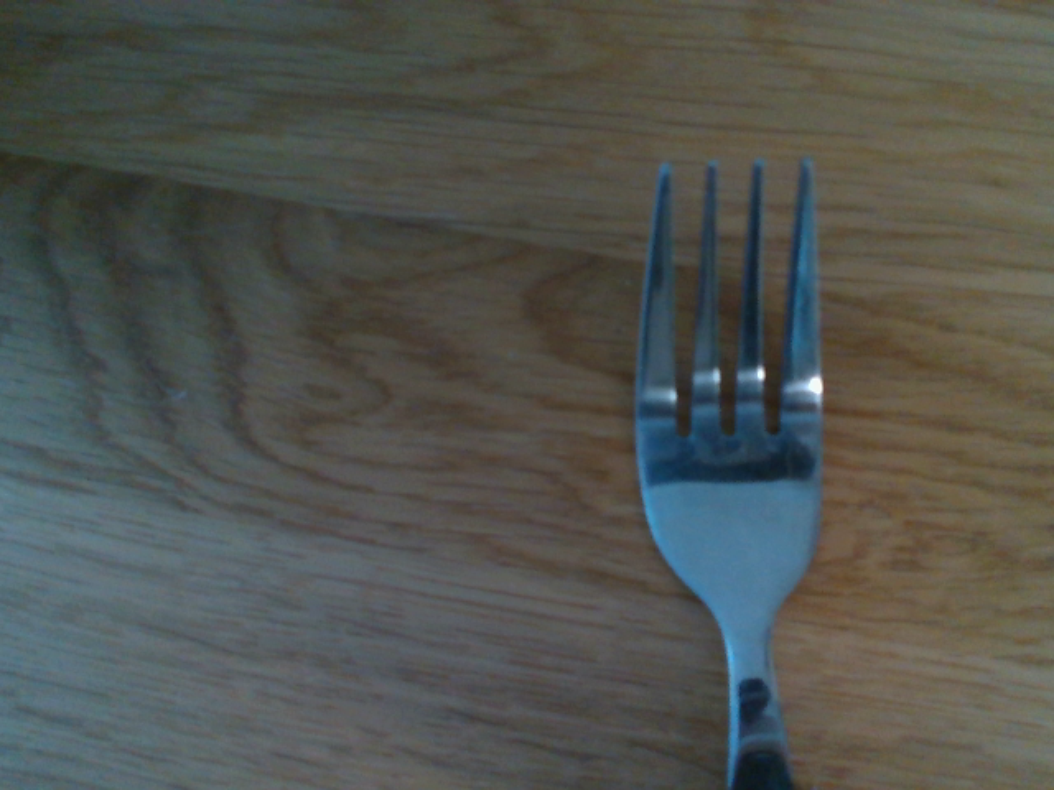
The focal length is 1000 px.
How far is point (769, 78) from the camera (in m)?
0.171
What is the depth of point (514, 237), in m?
0.169
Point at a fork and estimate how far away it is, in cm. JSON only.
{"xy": [730, 497], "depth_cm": 15.7}
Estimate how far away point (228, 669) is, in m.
0.161
